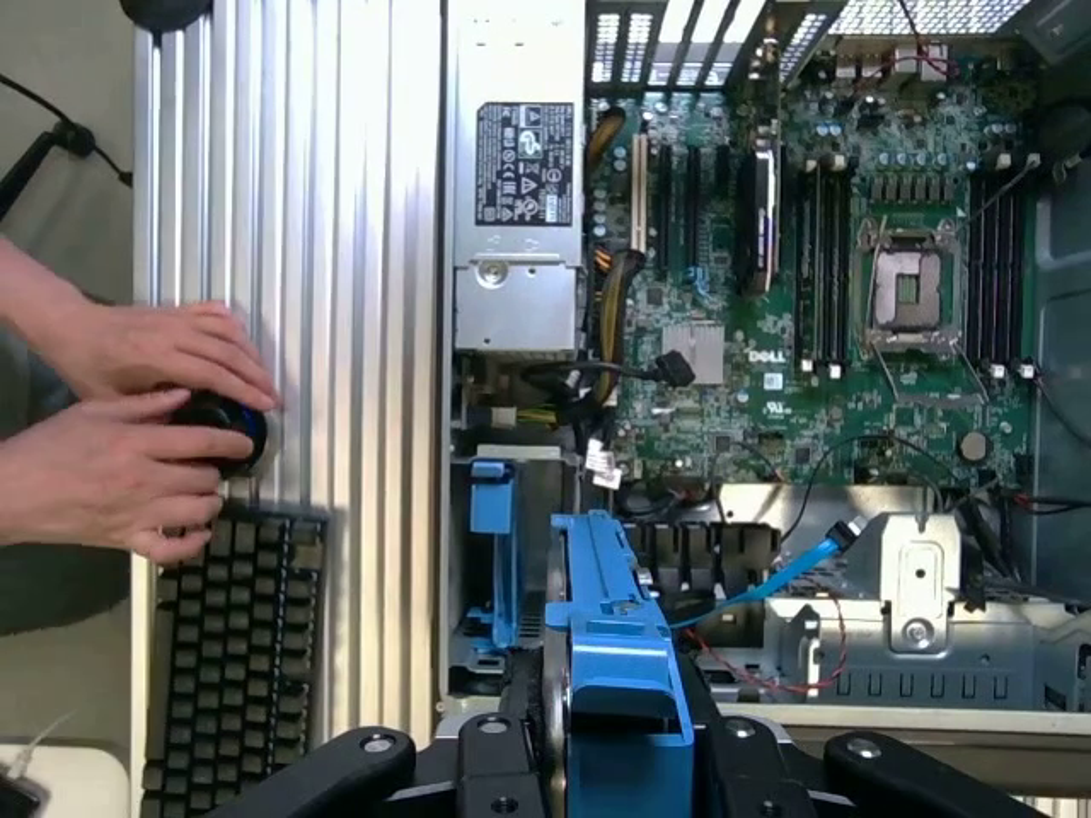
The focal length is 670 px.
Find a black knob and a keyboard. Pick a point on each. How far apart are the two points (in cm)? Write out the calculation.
Black knob: pixel (230, 426), depth: about 47.4 cm
Keyboard: pixel (230, 665), depth: about 49.5 cm
Gap across the image: about 17.8 cm
Depth gap = 49.5 - 47.4 = 2.1 cm
Total distance = sqrt(gap across the image^2 + depth gap^2) = sqrt(17.8^2 + 2.1^2) = 17.9 cm
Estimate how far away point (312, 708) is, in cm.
51.8
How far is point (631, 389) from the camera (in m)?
0.50
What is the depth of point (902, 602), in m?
0.41
